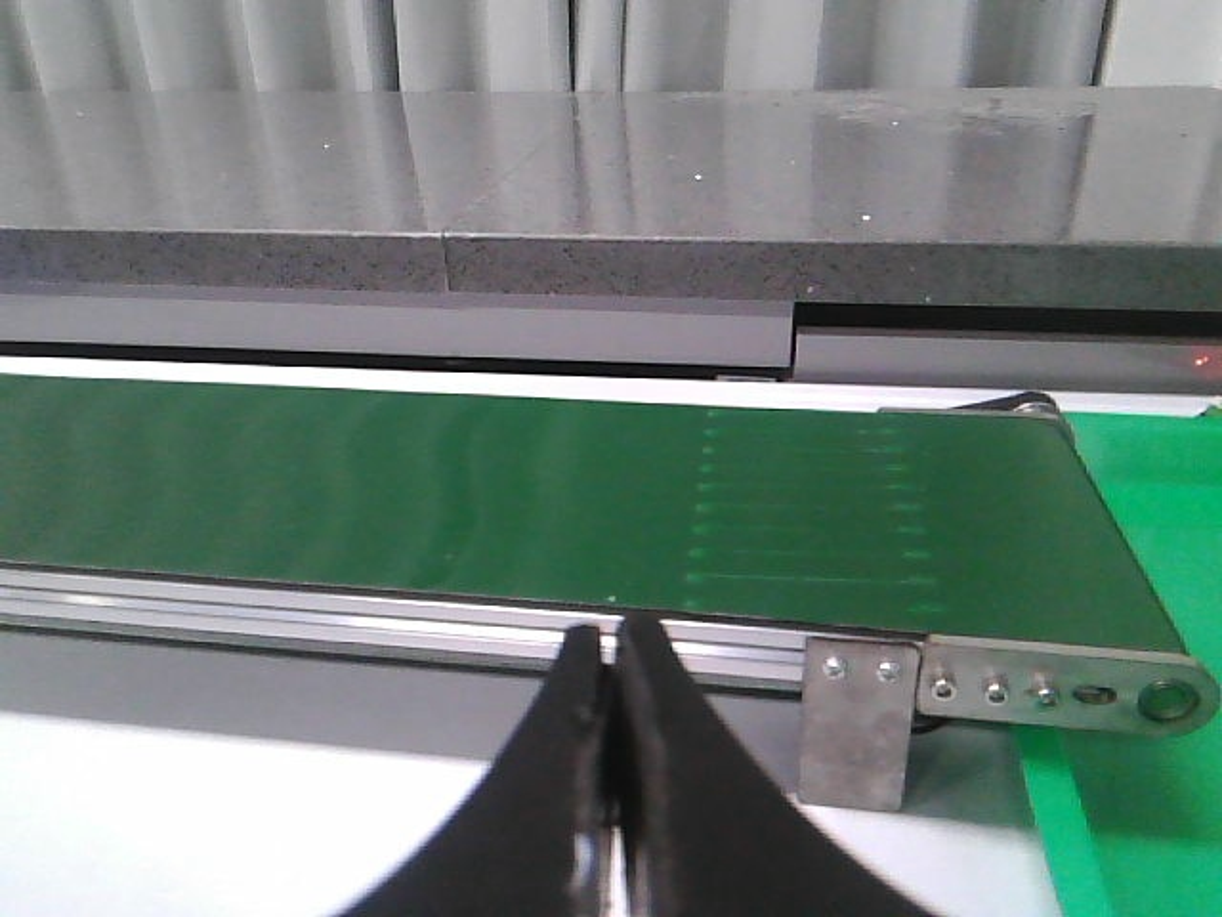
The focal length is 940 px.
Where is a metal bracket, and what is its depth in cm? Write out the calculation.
Position in the image: (860, 682)
Edge pixels: (802, 718), (909, 726)
Apparent size = sqrt((909 - 802)^2 + (726 - 718)^2) = 107 px
Real size: about 3.3 cm
Depth = focal length * real size / apparent size = 940 * 3.3 / 107 = 29.0 cm
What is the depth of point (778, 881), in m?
0.064
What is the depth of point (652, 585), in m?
0.313
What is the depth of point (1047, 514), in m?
0.344
